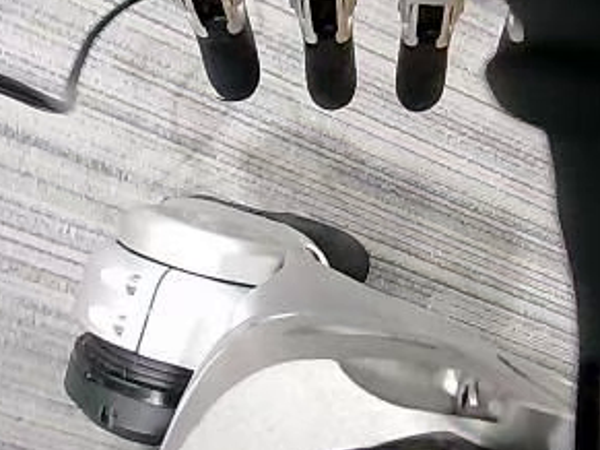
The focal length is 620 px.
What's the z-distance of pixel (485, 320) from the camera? around 61.2 centimetres
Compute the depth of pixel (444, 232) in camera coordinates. around 60.4 centimetres
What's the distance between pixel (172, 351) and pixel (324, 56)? around 14.1 centimetres
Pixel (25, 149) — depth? around 56.6 centimetres
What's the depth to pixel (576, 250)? around 6.0 centimetres
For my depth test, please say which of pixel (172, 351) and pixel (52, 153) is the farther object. pixel (52, 153)
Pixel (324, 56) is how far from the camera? around 16.7 centimetres
